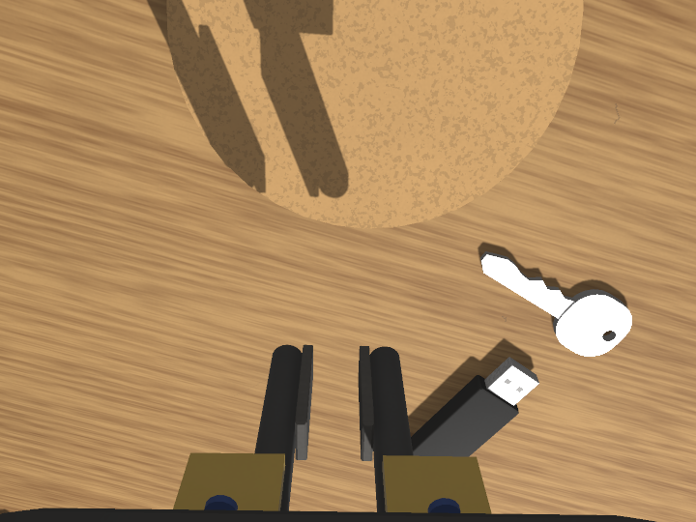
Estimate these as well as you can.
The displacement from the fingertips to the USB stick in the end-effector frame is 4.5cm right, 4.2cm down and 2.9cm forward.
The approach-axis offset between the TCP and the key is 3.1cm.
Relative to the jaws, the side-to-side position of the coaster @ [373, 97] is 1.0cm right.
